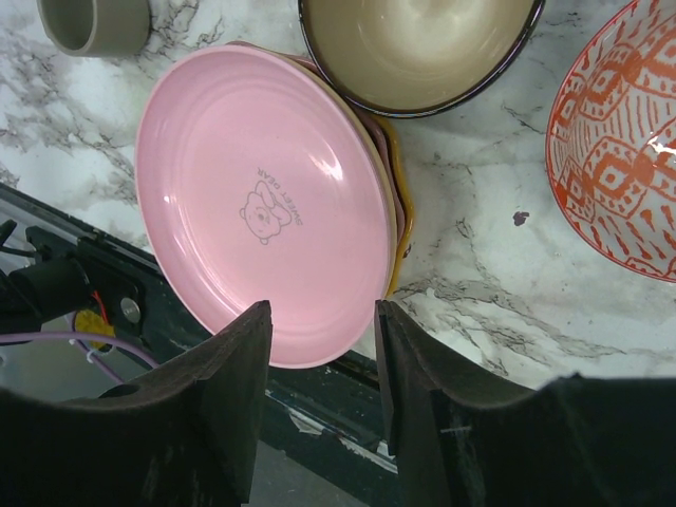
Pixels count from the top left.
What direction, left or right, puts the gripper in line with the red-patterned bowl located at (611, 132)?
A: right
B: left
A
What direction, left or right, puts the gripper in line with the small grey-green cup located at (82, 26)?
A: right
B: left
B
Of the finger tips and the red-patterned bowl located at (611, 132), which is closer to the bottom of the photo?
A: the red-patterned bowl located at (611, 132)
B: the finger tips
B
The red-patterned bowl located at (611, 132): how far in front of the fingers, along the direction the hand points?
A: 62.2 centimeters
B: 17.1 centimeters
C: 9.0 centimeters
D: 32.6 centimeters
C
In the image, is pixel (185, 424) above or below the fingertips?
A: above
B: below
B
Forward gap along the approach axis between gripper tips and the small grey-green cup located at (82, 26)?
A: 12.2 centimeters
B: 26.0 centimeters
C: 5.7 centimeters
B
